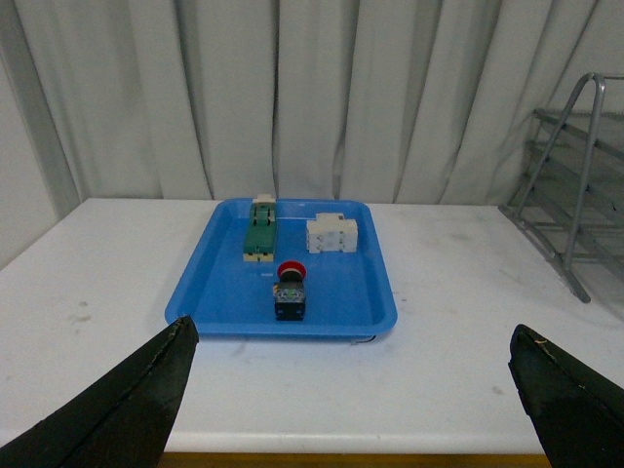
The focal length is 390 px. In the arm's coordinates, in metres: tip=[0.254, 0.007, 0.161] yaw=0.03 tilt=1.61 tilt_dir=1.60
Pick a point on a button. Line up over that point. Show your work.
Button: at (290, 291)
Going straight down, the gripper lands: below the image
Gap right in the image: about -0.031 m
Gap up in the image: about 0.302 m
Image right, in the arm's axes = (cos(yaw), sin(yaw)) = (cos(0.03), sin(0.03)) = (1.000, 0.030)
Image up, in the arm's axes = (-sin(yaw), cos(yaw)) = (-0.030, 1.000)
Move = gap right * image right + gap up * image up = -0.031 * (1.000, 0.030) + 0.302 * (-0.030, 1.000) = (-0.040, 0.301) m
Target = tip + move = (0.254, 0.007) + (-0.040, 0.301) = (0.214, 0.308) m
Length of the move = sqrt((-0.040)^2 + 0.301^2) = 0.304 m
Lined up already (within 0.02 m)? 0.304 >= 0.02, so no
